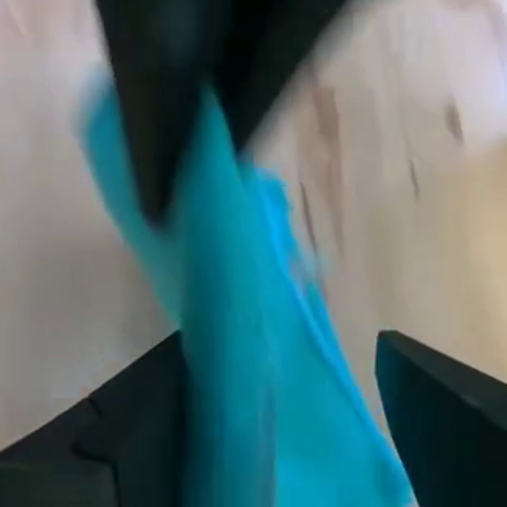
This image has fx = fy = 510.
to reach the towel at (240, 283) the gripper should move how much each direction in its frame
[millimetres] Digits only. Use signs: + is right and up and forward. [-13, 22, -15]
